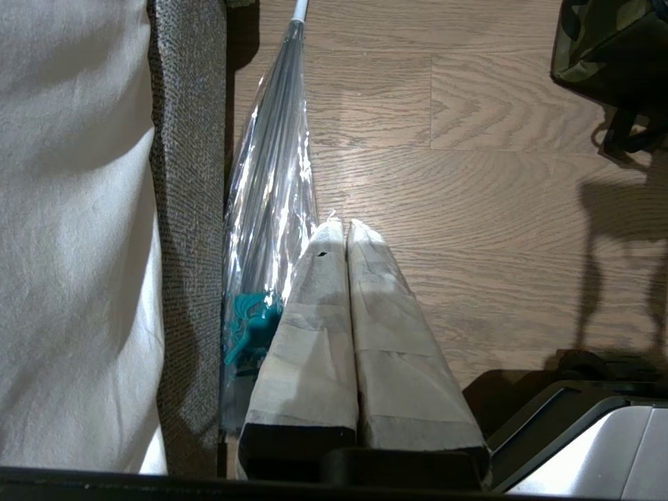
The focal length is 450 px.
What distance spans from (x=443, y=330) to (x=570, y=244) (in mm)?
200

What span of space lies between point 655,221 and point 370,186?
375mm

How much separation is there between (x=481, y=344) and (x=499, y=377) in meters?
0.05

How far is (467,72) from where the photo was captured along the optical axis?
2.028ft

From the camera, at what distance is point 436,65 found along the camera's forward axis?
0.62m

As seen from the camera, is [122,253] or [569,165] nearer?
[122,253]

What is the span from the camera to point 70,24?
0.17 m

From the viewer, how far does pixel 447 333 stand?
0.60 meters

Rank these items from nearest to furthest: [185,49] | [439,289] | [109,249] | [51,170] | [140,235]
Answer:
[51,170]
[109,249]
[140,235]
[185,49]
[439,289]

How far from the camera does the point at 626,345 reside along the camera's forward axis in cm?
61.4

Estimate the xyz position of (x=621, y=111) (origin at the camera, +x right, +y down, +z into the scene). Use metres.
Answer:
(0.375, -0.182, 0.624)

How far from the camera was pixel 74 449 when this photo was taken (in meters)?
0.18

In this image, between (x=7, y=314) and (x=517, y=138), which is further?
(x=517, y=138)

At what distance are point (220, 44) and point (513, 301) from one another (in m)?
0.47

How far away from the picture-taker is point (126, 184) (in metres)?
0.22

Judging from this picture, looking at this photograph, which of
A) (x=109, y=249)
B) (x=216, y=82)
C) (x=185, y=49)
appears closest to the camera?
(x=109, y=249)

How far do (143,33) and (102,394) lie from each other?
0.19 metres

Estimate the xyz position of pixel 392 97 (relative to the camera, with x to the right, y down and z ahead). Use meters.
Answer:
(0.076, -0.203, 0.612)

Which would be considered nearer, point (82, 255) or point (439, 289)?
point (82, 255)

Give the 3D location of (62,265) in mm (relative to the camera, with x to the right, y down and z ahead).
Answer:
(-108, 6, 172)

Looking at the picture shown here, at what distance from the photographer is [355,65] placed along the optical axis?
2.005ft

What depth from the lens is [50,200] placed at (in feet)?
0.57

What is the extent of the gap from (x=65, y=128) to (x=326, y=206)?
0.43m
